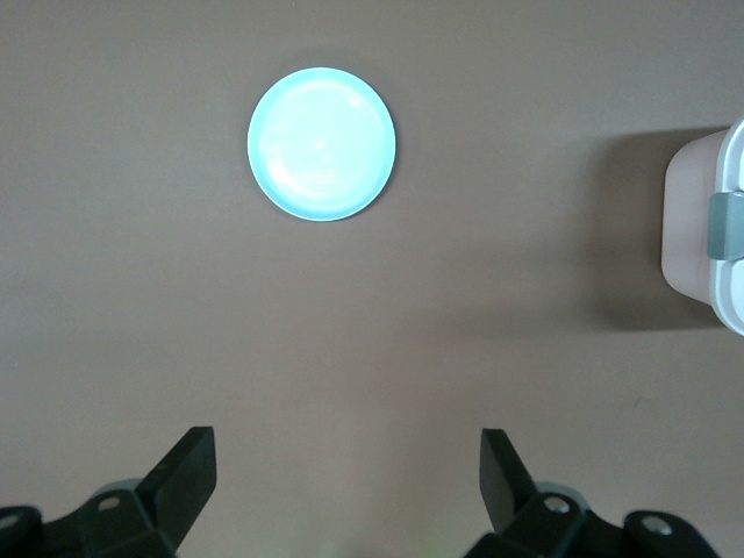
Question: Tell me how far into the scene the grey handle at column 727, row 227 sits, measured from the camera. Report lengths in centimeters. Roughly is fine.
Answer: 42 cm

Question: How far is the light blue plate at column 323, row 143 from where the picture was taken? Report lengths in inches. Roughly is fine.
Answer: 22 in

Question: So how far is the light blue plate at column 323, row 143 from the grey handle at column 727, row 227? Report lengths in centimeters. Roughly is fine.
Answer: 44 cm

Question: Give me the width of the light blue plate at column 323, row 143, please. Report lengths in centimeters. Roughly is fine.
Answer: 19 cm

